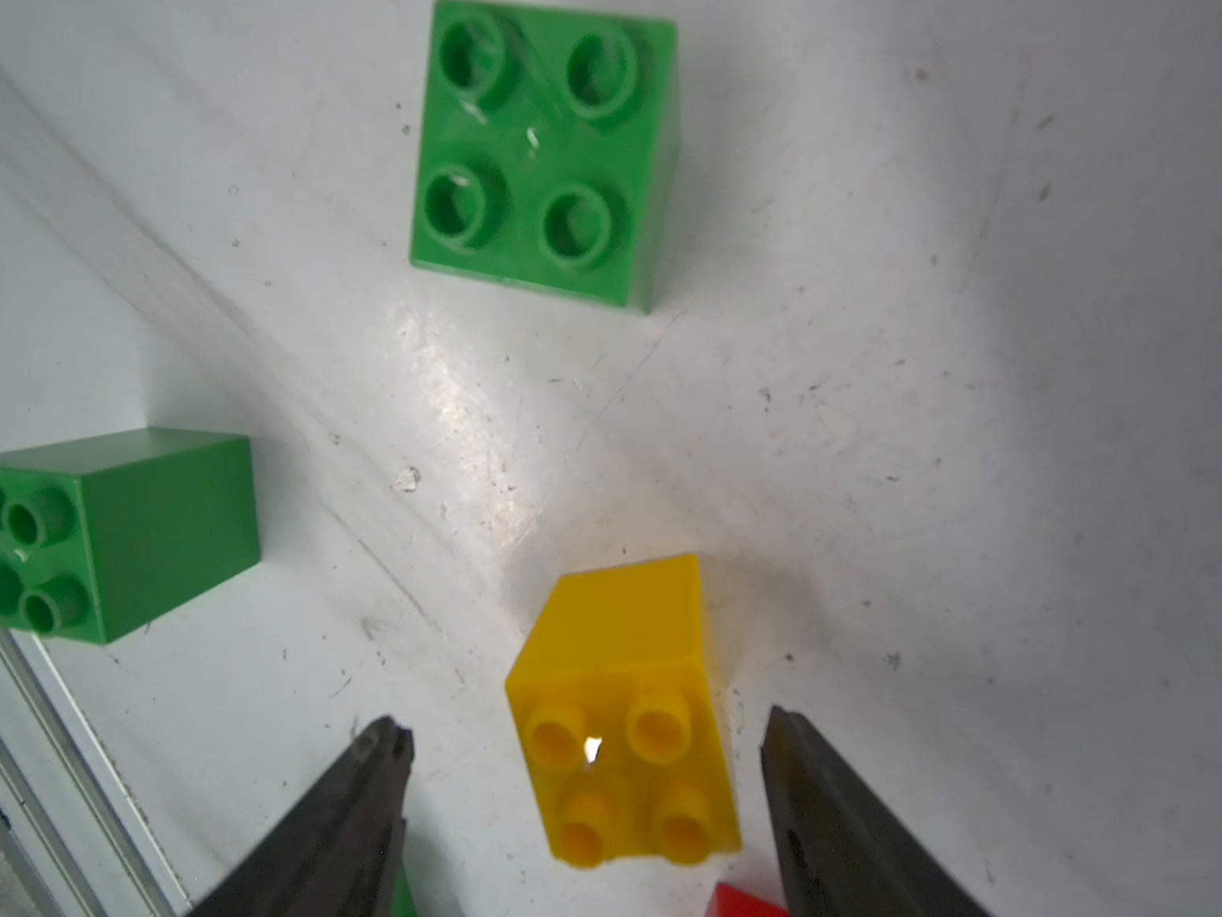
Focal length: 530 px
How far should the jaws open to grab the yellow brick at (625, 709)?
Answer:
Something like 1.2 in.
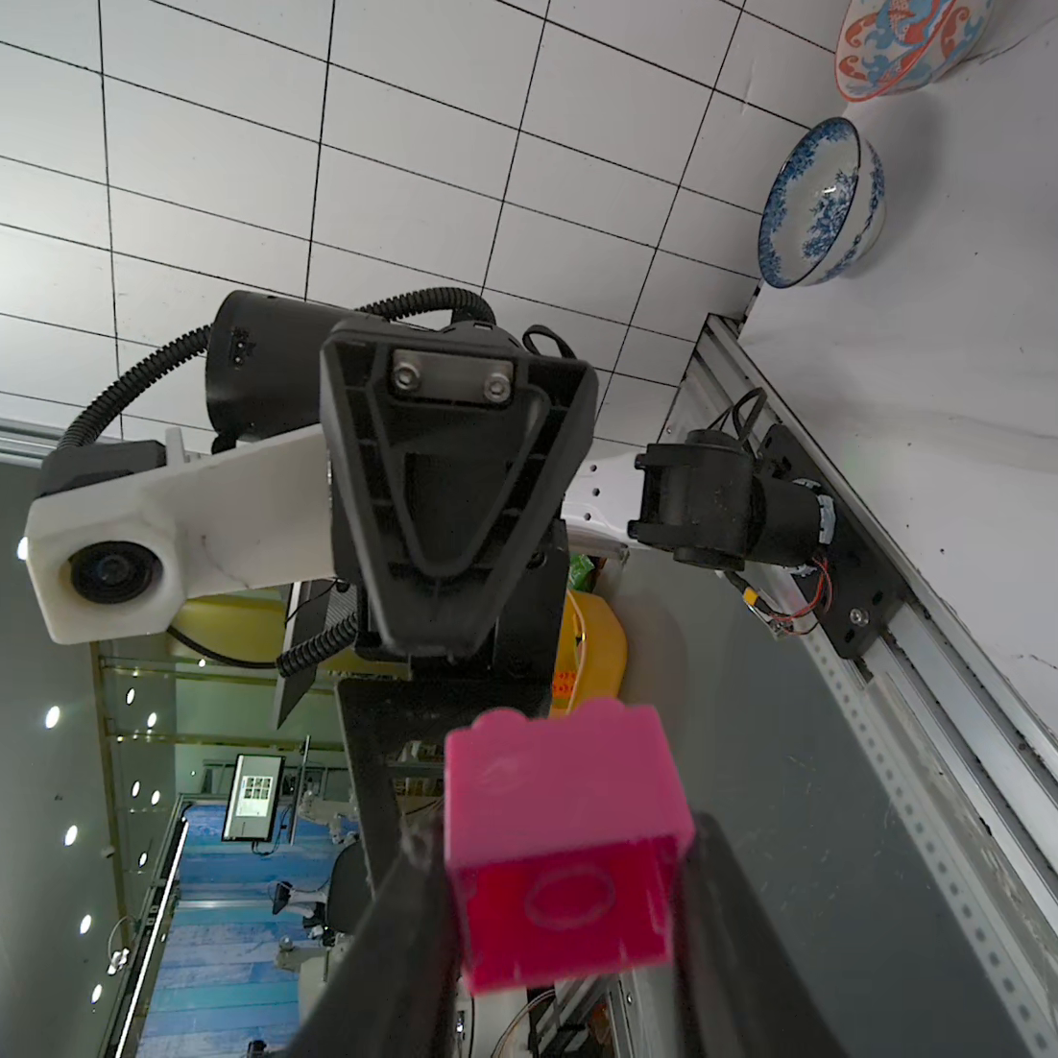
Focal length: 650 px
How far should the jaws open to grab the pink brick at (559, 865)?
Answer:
Something like 1.2 in.
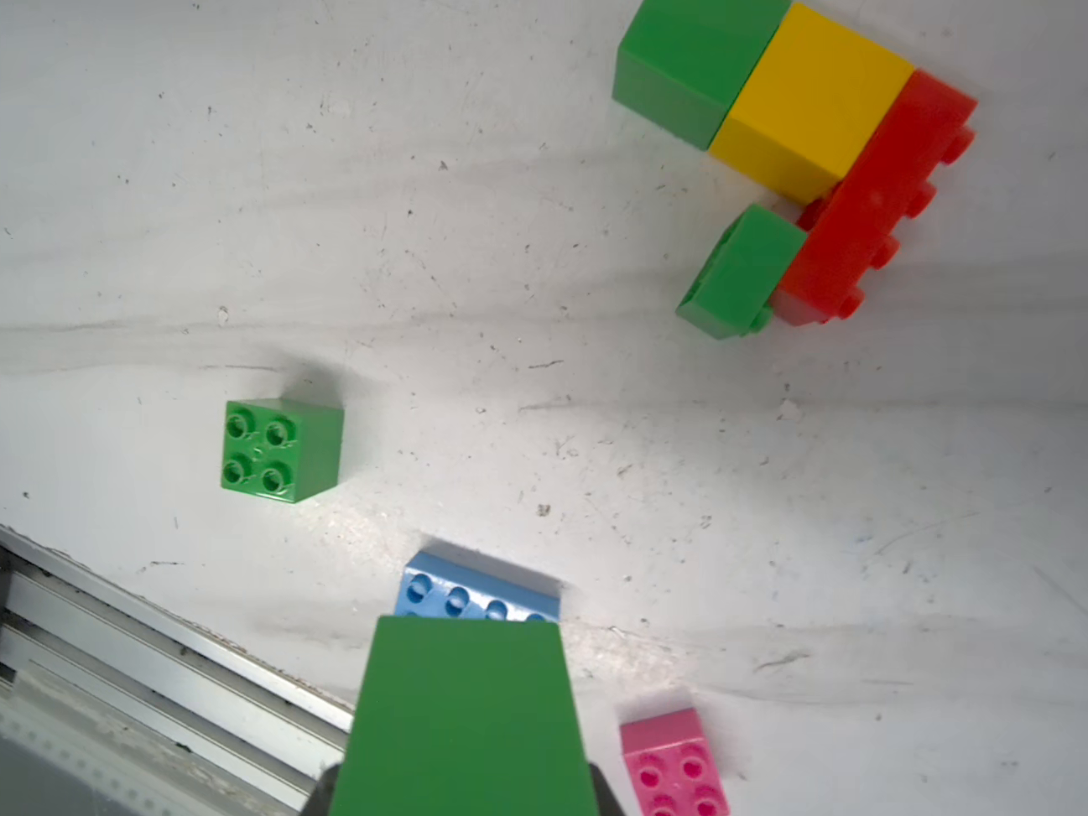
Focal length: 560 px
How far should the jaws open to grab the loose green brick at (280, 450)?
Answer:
Something like 1.8 in.
